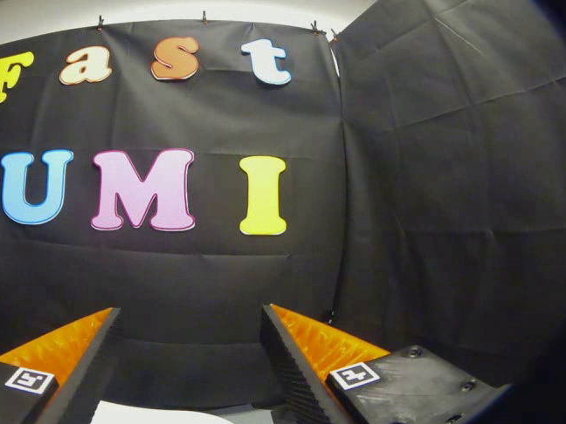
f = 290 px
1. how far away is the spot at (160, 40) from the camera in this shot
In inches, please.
35.3
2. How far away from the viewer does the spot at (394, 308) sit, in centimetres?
81.3
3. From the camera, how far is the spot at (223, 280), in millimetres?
867
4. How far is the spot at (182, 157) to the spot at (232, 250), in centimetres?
38.3
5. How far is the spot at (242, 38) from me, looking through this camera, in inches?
38.7
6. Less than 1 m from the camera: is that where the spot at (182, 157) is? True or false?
true
